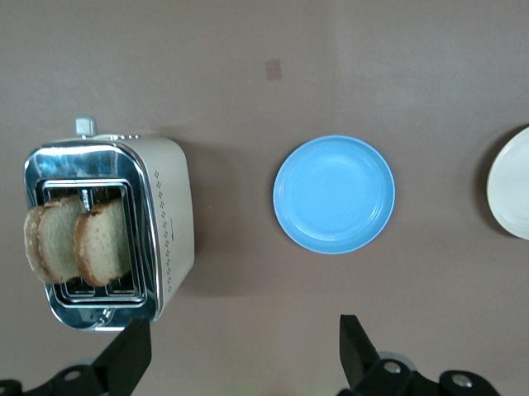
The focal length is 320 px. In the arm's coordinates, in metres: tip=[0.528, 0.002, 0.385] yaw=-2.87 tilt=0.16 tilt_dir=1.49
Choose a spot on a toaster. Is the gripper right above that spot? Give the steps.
Toaster: pixel (97, 168)
Where the gripper would land: (273, 183)
Offset right in the image: about -0.196 m
Offset up in the image: about 0.053 m
Image right, in the arm's axes = (cos(yaw), sin(yaw)) = (cos(-2.87), sin(-2.87)) = (-0.963, -0.268)
Image up, in the arm's axes = (-sin(yaw), cos(yaw)) = (0.268, -0.963)
Move = offset right * image right + offset up * image up = -0.196 * (-0.963, -0.268) + 0.053 * (0.268, -0.963) = (0.203, 0.001) m
Goal = tip + move = (0.528, 0.002) + (0.203, 0.001) = (0.731, 0.003) m
Distance to move = sqrt(0.203^2 + 0.001^2) = 0.203 m
Lined up (within 0.02 m)? 0.203 >= 0.02, so no
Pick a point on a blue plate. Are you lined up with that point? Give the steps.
Blue plate: pixel (335, 185)
Where the gripper would land: (273, 183)
Offset right in the image: about 0.103 m
Offset up in the image: about -0.002 m
Image right, in the arm's axes = (cos(yaw), sin(yaw)) = (cos(-2.87), sin(-2.87)) = (-0.963, -0.268)
Image up, in the arm's axes = (-sin(yaw), cos(yaw)) = (0.268, -0.963)
Move = offset right * image right + offset up * image up = 0.103 * (-0.963, -0.268) + (-0.002) * (0.268, -0.963) = (-0.100, -0.026) m
Goal = tip + move = (0.528, 0.002) + (-0.100, -0.026) = (0.428, -0.024) m
Distance to move = sqrt((-0.100)^2 + (-0.026)^2) = 0.103 m
Lined up (within 0.02 m)? 0.103 >= 0.02, so no
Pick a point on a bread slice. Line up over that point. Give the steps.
Bread slice: pixel (100, 235)
Where the gripper would land: (273, 183)
Offset right in the image: about -0.194 m
Offset up in the image: about -0.023 m
Image right, in the arm's axes = (cos(yaw), sin(yaw)) = (cos(-2.87), sin(-2.87)) = (-0.963, -0.268)
Image up, in the arm's axes = (-sin(yaw), cos(yaw)) = (0.268, -0.963)
Move = offset right * image right + offset up * image up = -0.194 * (-0.963, -0.268) + (-0.023) * (0.268, -0.963) = (0.181, 0.074) m
Goal = tip + move = (0.528, 0.002) + (0.181, 0.074) = (0.709, 0.076) m
Distance to move = sqrt(0.181^2 + 0.074^2) = 0.196 m
Lined up before the move (within 0.02 m)? 0.196 >= 0.02, so no
